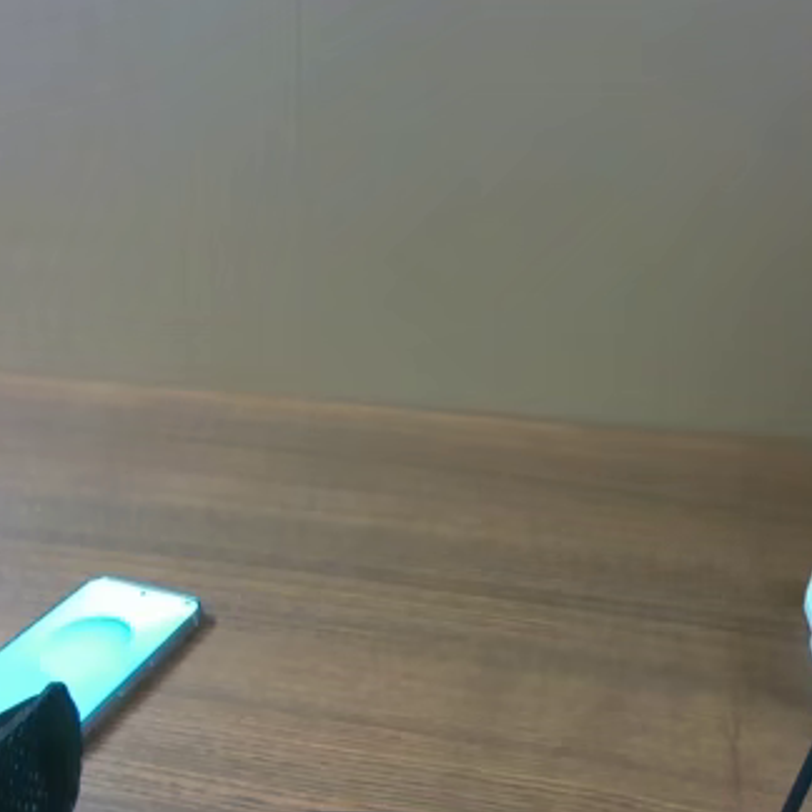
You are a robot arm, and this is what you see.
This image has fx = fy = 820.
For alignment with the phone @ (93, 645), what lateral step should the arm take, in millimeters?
Left by 176 millimeters
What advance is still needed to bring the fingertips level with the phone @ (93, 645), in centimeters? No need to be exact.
23 centimeters
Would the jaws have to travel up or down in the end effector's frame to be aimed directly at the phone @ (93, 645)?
Down
